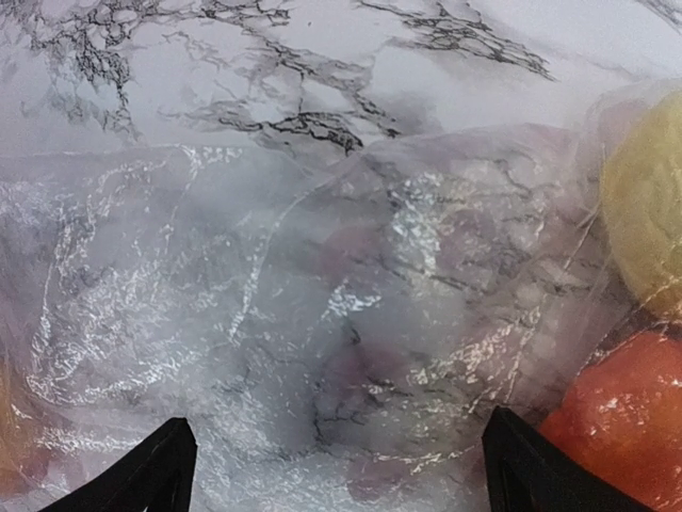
Query: To place a caption next to the orange toy fruit near (616, 424) inside the gap between the orange toy fruit near (616, 424) and the gripper, should it sit to the right or left of the orange toy fruit near (616, 424)?
Result: Left.
Query: With y measured upward from the image's bottom edge, which of the cream-yellow fruit near (640, 189) or the orange toy fruit near (616, 424) comes first when sorting by y descending?
Result: The cream-yellow fruit.
Query: Suppose a radar at the camera lens pinged once. Would the echo off the orange toy fruit near (616, 424) arrive before the echo off the cream-yellow fruit near (640, 189)?
Result: Yes.
Query: If the two objects were actually the same size, which would look bigger in the image, the cream-yellow fruit near (640, 189) or the orange toy fruit near (616, 424)?
Result: The orange toy fruit.
Query: Would the horizontal pixel coordinate of the centre be smaller than that of the orange toy fruit near (616, 424)?
Result: Yes.
Query: Would the cream-yellow fruit near (640, 189) get closer to the centre if the camera's view shifted left?
Result: No.
